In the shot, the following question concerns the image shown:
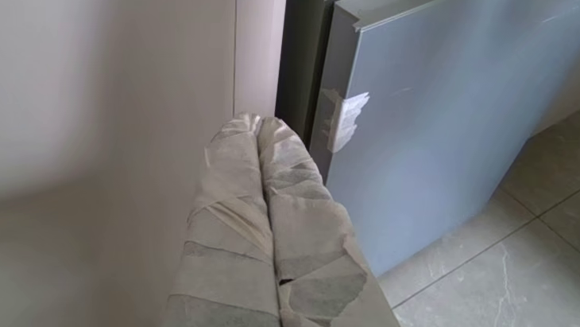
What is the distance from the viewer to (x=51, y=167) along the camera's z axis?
488mm

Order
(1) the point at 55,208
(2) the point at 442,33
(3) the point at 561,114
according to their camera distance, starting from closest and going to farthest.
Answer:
1. (1) the point at 55,208
2. (2) the point at 442,33
3. (3) the point at 561,114

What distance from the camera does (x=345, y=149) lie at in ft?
2.29

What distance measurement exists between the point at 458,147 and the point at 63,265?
68.4cm

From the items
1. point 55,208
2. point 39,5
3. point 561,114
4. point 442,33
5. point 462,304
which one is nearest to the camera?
point 39,5

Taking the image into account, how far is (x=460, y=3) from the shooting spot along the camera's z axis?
63.3 cm

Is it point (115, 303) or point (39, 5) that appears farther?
point (115, 303)

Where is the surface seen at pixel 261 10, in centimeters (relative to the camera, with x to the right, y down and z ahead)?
(-3.2, -16.2, 55.1)

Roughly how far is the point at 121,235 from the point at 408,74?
414 millimetres

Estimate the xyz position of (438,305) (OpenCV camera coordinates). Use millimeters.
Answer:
(331, 323, 1234)

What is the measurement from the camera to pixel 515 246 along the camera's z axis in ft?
4.45

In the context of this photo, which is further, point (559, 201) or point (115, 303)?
point (559, 201)

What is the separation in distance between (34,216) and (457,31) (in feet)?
1.78

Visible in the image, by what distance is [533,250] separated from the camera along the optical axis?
1.36 metres

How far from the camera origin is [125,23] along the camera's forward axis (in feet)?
1.45

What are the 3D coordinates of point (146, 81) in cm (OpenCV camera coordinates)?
(-14.4, -8.2, 50.2)

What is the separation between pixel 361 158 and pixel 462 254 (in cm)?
69.7

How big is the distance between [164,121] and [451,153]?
573 millimetres

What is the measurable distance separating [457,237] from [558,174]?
390 mm

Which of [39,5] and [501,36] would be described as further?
[501,36]

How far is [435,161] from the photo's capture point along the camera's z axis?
0.93m

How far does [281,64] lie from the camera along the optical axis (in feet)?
2.17

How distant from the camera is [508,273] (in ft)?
4.30
